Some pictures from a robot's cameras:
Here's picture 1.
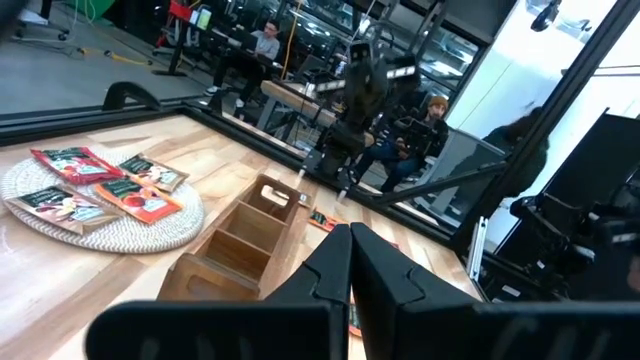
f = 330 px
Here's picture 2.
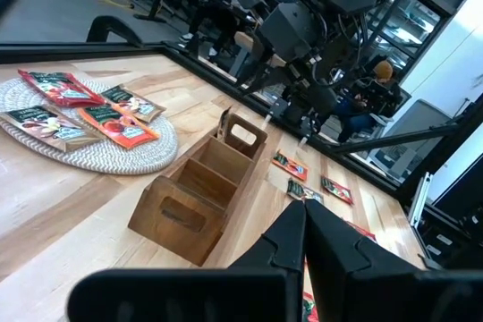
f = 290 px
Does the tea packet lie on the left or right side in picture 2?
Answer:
Left
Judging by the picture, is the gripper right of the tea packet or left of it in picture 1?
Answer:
Right
